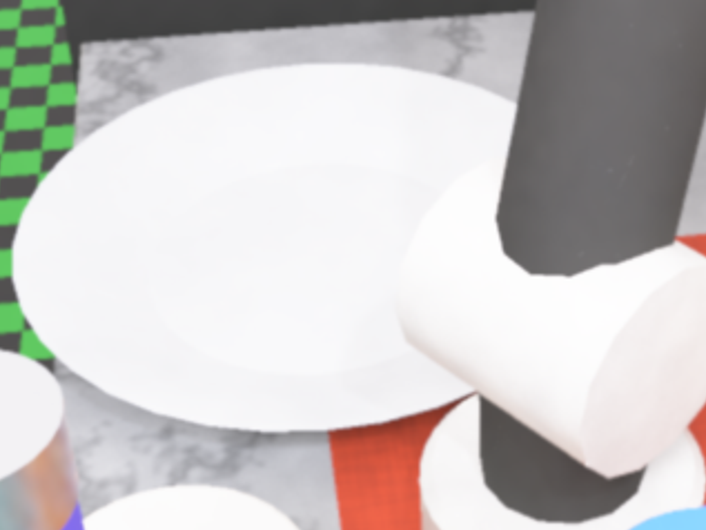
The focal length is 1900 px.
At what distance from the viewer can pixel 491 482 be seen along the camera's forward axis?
0.628m

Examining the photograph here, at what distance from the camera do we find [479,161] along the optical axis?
81.6cm

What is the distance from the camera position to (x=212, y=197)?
81.8cm

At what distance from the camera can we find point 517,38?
0.913m

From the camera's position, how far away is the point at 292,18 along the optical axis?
0.959 m

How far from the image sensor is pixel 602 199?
547 millimetres

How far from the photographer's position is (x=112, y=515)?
519 millimetres

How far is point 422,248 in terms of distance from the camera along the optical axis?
0.591 meters
